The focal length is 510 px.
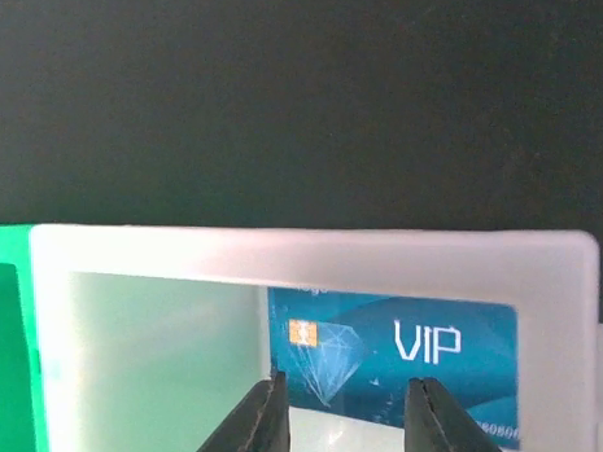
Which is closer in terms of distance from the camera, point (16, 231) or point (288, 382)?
point (16, 231)

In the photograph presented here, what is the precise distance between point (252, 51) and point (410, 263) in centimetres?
13.1

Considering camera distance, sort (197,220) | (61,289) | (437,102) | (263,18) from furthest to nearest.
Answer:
(197,220), (263,18), (437,102), (61,289)

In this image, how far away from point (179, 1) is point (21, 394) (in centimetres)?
18.6

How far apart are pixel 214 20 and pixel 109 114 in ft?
0.22

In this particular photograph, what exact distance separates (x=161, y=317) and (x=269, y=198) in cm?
6.0

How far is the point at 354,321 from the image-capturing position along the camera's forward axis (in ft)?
0.54

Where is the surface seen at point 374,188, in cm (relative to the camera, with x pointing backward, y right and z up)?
(-16.4, 2.4, 1.2)

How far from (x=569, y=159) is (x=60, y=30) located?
0.723 feet

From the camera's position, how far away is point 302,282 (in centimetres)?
8.7

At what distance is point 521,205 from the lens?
0.14 meters

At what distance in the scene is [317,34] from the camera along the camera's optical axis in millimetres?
169

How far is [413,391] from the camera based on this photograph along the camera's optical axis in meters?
0.09

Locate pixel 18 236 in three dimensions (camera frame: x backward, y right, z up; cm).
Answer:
(-13.0, -7.1, -0.3)

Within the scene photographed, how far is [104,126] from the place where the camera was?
0.23m

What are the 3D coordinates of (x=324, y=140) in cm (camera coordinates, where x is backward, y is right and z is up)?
(-17.2, 0.8, 2.9)

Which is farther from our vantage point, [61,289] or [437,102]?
[437,102]

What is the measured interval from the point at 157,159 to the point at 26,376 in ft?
0.39

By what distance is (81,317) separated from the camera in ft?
0.41

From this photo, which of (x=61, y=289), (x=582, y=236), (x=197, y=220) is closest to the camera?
(x=582, y=236)

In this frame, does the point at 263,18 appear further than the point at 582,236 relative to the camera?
Yes

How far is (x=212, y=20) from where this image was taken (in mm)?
191

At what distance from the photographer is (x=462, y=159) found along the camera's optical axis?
149 mm
